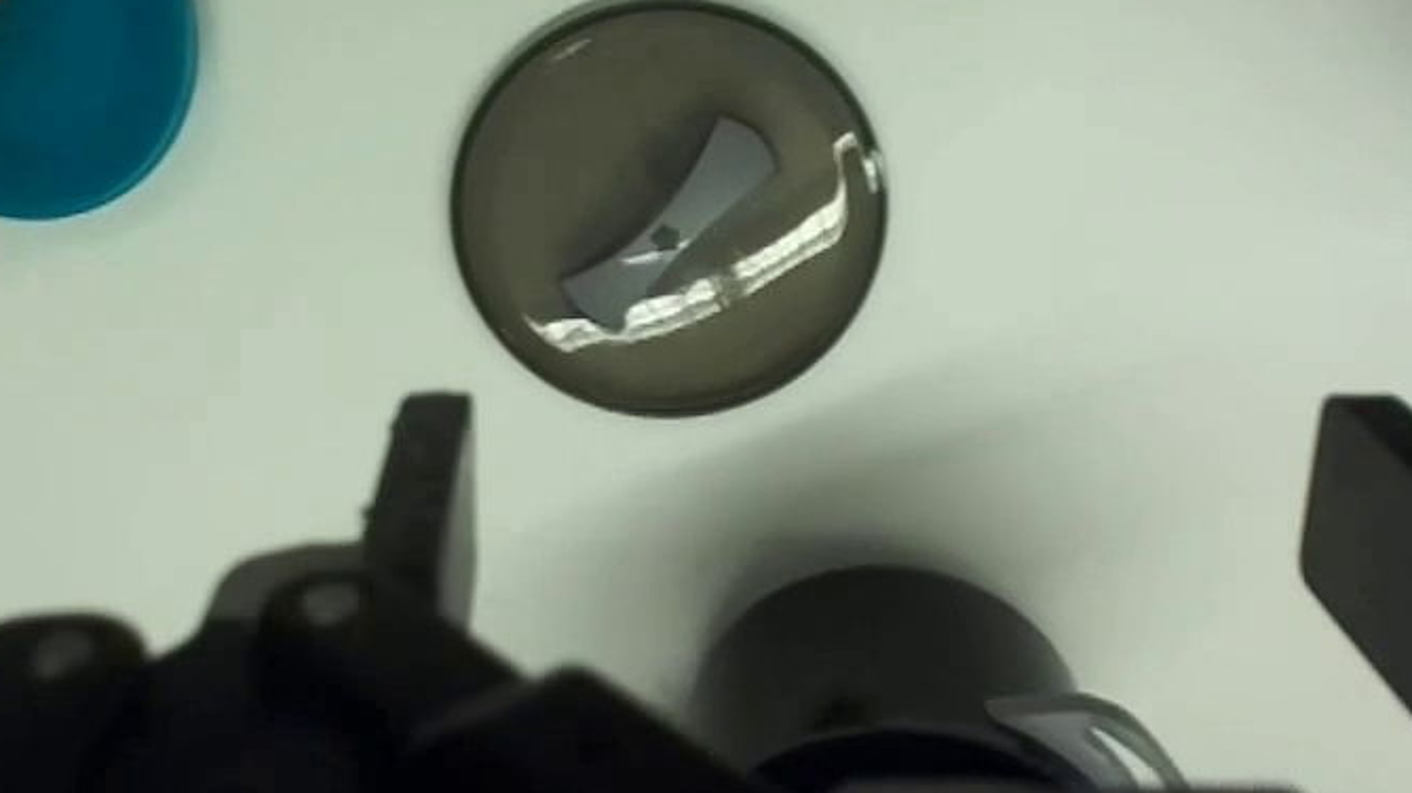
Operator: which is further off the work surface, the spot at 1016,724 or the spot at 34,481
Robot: The spot at 1016,724 is higher.
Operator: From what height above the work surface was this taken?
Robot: The camera is at 390 mm.
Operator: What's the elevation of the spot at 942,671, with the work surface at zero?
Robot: Its height is 63 mm.
